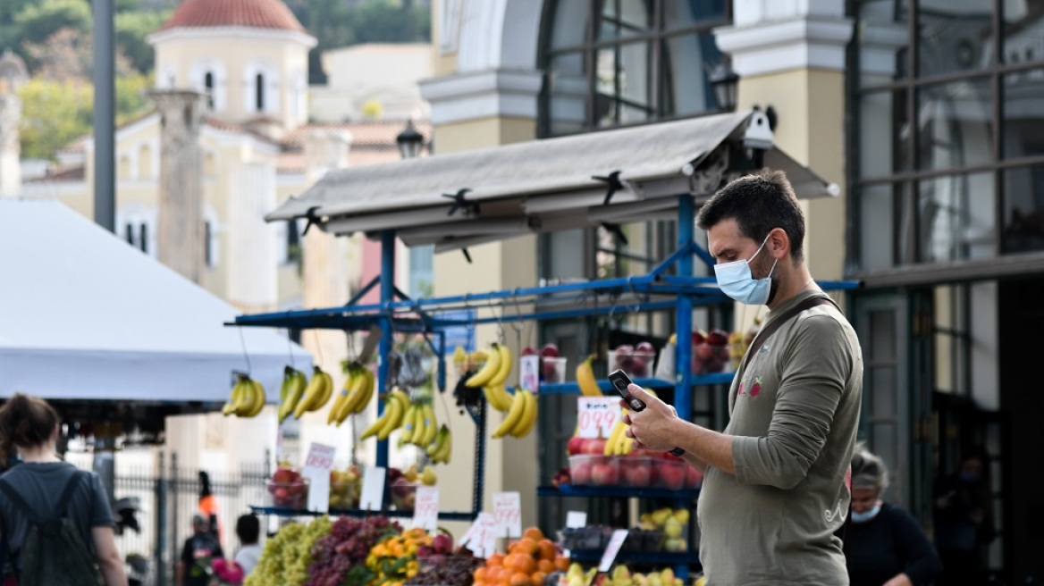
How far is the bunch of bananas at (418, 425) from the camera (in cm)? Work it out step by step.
Endpoints: (422, 403), (422, 447)
True size ≈ 23.4 cm
Apparent size = 447 - 403 = 44 px
Focal length ≈ 1940 px
Depth = focal length · true size / apparent size = 1940 · 23.4 / 44 = 1031.7 cm
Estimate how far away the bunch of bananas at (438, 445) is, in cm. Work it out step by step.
Endpoints: (442, 424), (442, 463)
True size ≈ 21.2 cm
Apparent size = 463 - 424 = 39 px
Depth = focal length · true size / apparent size = 1940 · 21.2 / 39 = 1054.6 cm
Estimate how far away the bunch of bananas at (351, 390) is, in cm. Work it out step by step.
Endpoints: (361, 365), (337, 425)
True size ≈ 35.6 cm
Apparent size = √((361 - 337)² + (425 - 365)²) = 65 px
Depth = focal length · true size / apparent size = 1940 · 35.6 / 65 = 1062.5 cm
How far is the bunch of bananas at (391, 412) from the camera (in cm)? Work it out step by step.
Endpoints: (398, 388), (364, 440)
True size ≈ 32.7 cm
Apparent size = √((398 - 364)² + (440 - 388)²) = 62 px
Depth = focal length · true size / apparent size = 1940 · 32.7 / 62 = 1023.2 cm
